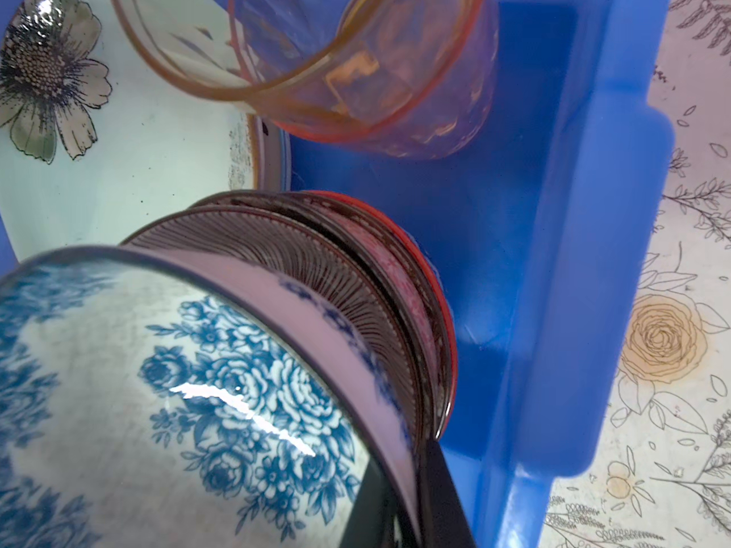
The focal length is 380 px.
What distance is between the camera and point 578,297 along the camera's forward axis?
91 millimetres

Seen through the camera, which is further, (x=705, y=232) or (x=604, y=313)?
(x=705, y=232)

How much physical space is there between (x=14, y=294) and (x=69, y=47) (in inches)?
8.22

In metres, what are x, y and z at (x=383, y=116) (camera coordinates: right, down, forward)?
(0.005, -0.038, 0.097)

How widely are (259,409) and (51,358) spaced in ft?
0.19

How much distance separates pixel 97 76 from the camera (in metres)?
0.24

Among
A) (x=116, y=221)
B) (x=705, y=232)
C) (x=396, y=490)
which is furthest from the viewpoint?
(x=116, y=221)

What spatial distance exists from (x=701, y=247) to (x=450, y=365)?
5.03 inches

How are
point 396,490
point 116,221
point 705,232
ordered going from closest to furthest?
point 396,490 → point 705,232 → point 116,221

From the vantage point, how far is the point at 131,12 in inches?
3.47

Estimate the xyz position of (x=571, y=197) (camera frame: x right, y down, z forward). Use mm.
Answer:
(51, -18, 88)

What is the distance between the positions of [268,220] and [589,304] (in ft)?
0.28

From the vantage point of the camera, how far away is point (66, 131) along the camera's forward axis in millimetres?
254

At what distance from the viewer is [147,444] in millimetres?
137

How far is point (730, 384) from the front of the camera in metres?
0.16

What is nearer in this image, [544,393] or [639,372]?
[544,393]

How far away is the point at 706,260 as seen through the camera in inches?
6.05

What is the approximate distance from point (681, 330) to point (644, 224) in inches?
4.58

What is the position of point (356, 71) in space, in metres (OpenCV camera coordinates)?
(-0.001, -0.037, 0.073)

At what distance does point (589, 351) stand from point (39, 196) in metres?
0.32

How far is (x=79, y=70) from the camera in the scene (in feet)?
0.79

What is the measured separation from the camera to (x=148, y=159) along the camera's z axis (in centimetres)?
23.1
